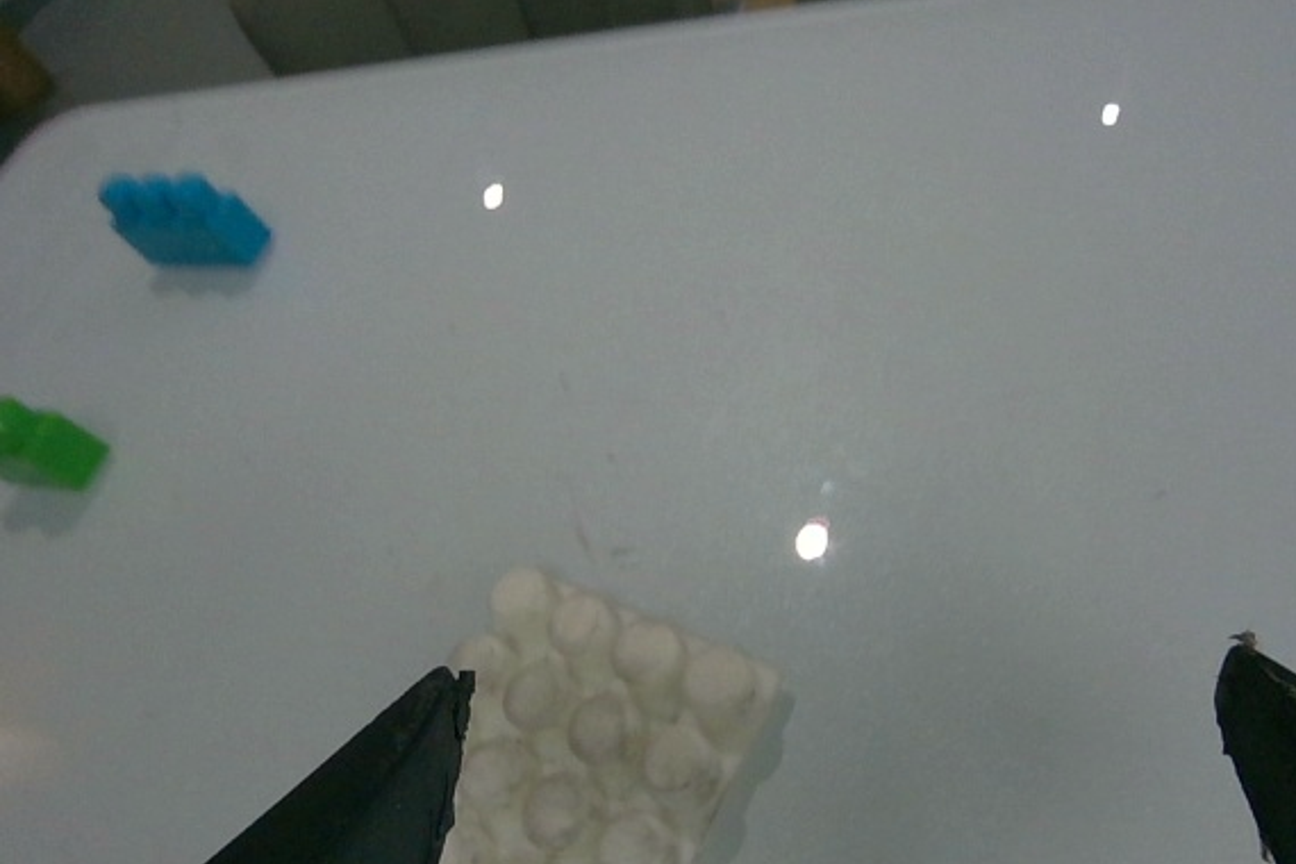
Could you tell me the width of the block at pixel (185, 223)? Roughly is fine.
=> 9cm
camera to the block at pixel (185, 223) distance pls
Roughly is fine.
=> 59cm
